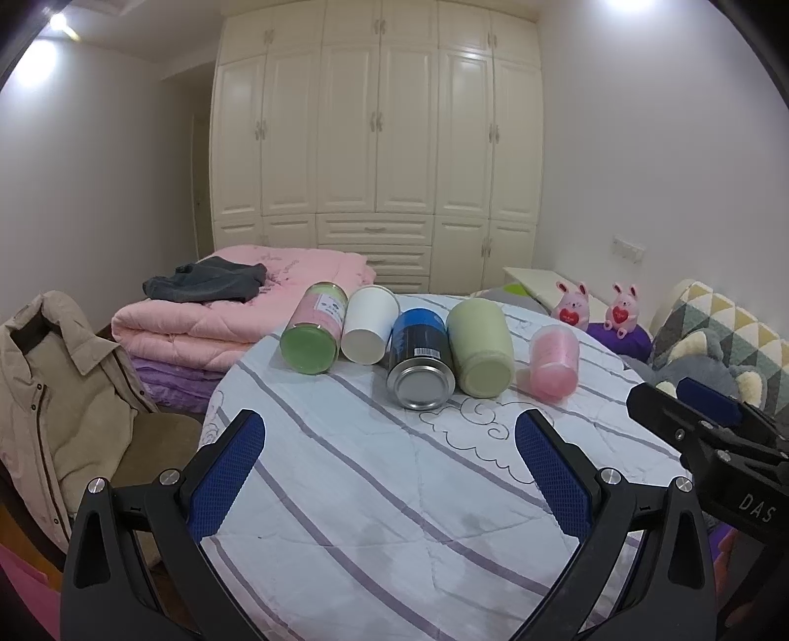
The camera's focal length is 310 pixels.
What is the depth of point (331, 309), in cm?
36.0
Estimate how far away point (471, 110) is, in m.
1.613
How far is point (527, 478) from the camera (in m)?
0.206
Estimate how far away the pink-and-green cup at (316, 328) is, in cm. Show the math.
Real size ≈ 6.0 cm
Opposite edges: (291, 316), (340, 340)
Apparent size = √((340 - 291)² + (340 - 316)²) = 55 px
Distance = focal length · real size / apparent size = 310 · 6.0 / 55 = 33.8 cm
